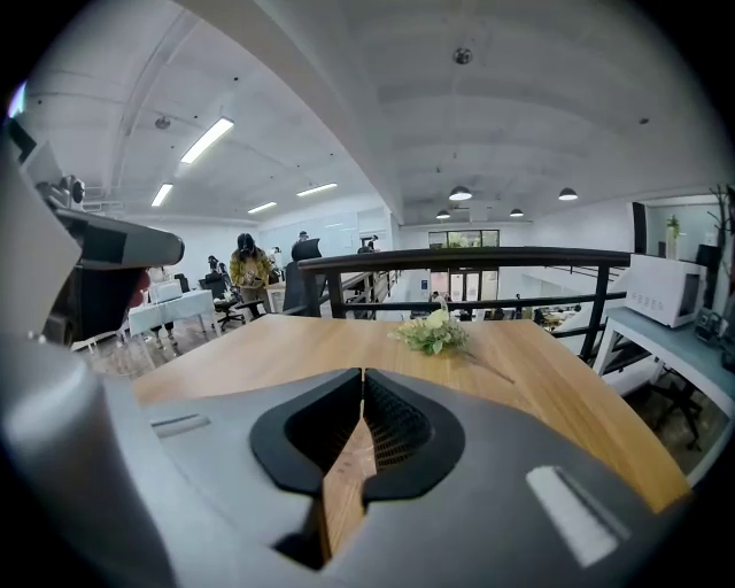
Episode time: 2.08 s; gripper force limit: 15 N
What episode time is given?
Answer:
The episode time given is 2.08 s.
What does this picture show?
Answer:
It shows a gripper's view of a wooden table with a small flower arrangement, in a bright room with a black railing, desks and a person in the background.
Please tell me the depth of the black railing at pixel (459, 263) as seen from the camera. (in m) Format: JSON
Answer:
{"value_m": 0.67}
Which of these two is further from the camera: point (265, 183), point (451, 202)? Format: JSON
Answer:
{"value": "point (451, 202)"}
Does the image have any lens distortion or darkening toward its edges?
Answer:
Yes, it has a wide fisheye look with curved lines and dark corners.
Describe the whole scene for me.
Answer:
A gripper with black fingers points over a wooden table that has a small bunch of pale flowers and green leaves on it. Behind the table is a black railing, with a bright, white-walled office-like room beyond it. A person stands in the background on the left near some desks and chairs, and a white boxy item sits on a table at the right.
